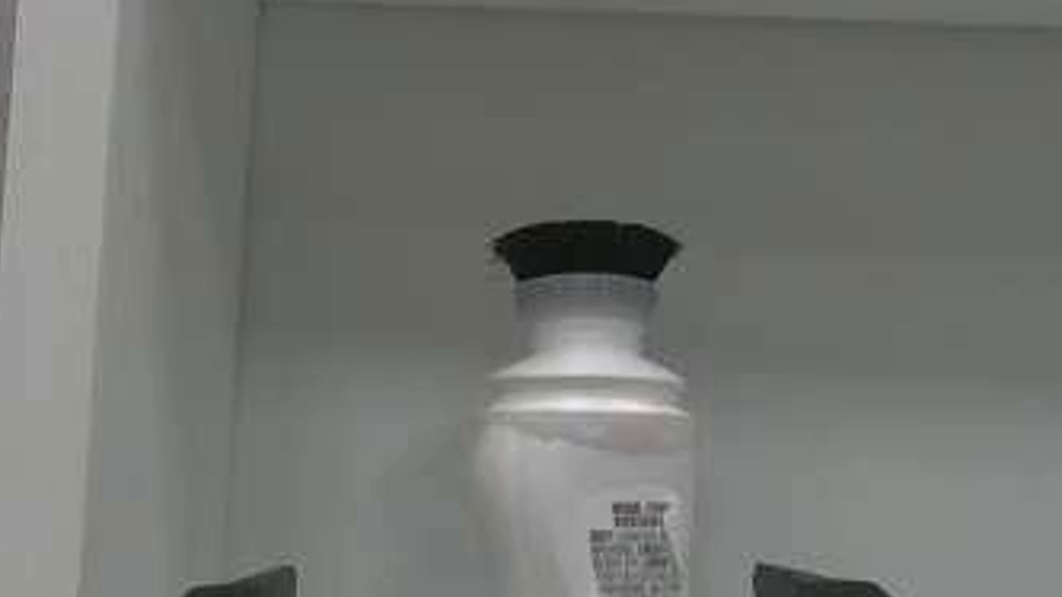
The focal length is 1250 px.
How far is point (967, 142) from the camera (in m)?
0.279
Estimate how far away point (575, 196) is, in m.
0.284
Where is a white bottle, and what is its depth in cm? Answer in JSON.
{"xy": [582, 458], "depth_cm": 20.6}
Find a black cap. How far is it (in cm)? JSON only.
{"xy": [534, 250], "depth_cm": 22.0}
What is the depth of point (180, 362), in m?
0.237
